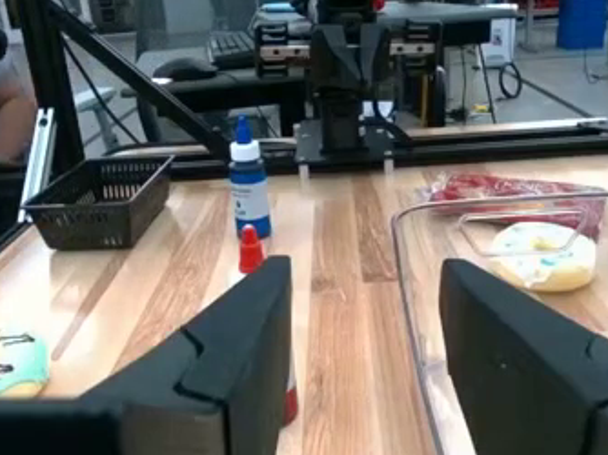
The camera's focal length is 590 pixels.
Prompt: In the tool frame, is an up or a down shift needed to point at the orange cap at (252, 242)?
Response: Down.

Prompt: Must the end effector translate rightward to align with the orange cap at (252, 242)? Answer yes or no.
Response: No.

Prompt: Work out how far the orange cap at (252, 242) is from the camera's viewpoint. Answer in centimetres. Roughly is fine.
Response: 34 cm.

